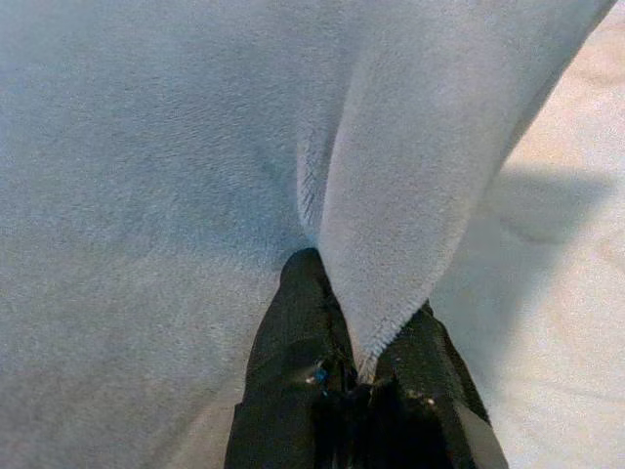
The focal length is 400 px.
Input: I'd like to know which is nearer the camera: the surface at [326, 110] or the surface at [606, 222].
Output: That's the surface at [326, 110].
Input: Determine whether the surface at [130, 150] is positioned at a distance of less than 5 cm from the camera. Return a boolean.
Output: false
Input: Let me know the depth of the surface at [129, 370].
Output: I'd estimate 8.5 cm.
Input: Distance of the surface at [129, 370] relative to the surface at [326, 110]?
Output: Straight line: 7.3 cm.
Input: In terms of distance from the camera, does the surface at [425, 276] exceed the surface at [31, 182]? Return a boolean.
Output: false
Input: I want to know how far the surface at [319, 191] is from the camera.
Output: Somewhere near 9.4 cm.
